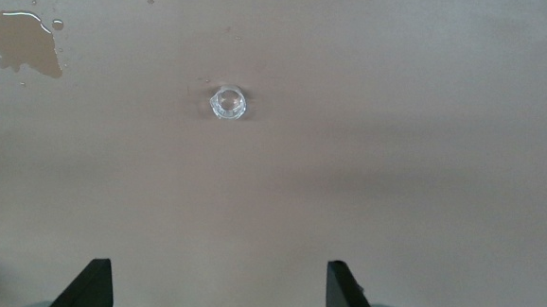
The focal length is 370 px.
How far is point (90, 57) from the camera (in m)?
0.567
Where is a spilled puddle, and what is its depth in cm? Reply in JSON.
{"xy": [18, 35], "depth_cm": 55.5}
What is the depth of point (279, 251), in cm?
67.0
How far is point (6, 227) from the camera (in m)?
0.644
